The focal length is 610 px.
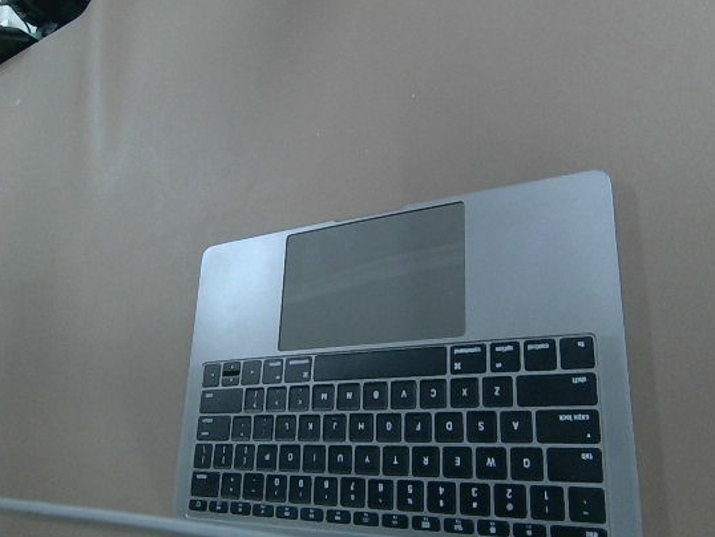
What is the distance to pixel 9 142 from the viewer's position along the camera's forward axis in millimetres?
722

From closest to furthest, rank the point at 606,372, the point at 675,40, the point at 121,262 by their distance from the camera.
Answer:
1. the point at 606,372
2. the point at 675,40
3. the point at 121,262

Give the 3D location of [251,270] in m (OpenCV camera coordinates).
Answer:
(-0.078, 0.002, 0.454)

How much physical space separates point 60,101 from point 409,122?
45.3 centimetres

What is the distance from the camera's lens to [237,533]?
394 millimetres

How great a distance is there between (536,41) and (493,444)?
251 mm

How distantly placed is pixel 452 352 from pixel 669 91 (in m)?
0.189

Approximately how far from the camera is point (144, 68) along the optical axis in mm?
618

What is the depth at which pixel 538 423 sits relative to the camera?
31.4 centimetres

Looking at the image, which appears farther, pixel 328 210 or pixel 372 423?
pixel 328 210

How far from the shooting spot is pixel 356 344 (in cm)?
38.6

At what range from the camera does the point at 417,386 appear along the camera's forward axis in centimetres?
35.6

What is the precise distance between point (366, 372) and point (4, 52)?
0.685 m

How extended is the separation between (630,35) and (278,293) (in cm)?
27.5

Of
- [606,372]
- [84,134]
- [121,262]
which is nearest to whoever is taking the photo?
[606,372]

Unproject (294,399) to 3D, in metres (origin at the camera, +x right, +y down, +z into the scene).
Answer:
(-0.041, 0.085, 0.399)

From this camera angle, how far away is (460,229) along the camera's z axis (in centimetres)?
37.2

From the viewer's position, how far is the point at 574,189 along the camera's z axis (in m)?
0.342

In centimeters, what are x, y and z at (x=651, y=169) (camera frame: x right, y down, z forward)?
(16.0, -5.4, 33.1)

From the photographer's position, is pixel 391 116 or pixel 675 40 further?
pixel 391 116

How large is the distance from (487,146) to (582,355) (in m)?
0.148

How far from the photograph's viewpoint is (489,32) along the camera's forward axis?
0.413 metres

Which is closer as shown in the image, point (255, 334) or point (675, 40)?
point (675, 40)
